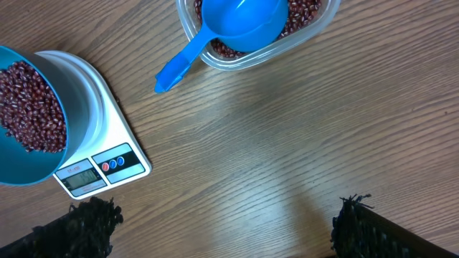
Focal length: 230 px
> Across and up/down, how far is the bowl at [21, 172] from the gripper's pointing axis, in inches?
10.5 in left; 4.1 in down
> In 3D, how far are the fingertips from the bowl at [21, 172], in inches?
13.1 in
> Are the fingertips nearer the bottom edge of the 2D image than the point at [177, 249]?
no
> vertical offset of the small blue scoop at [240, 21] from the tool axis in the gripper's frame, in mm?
72 mm up
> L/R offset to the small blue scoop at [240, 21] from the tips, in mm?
12 mm right
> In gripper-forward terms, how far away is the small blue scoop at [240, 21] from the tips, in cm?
19.0 cm
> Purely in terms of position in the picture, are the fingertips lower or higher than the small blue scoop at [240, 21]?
lower
